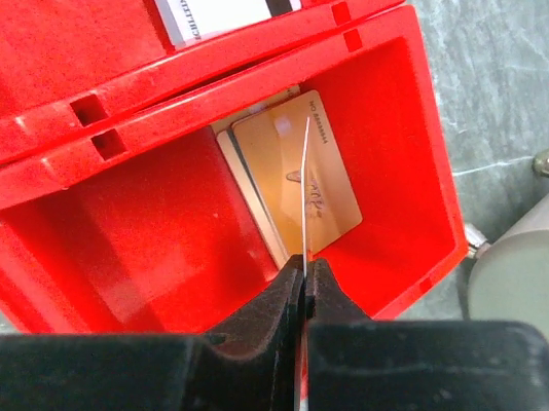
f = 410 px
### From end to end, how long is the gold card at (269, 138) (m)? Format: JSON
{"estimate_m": 0.085}

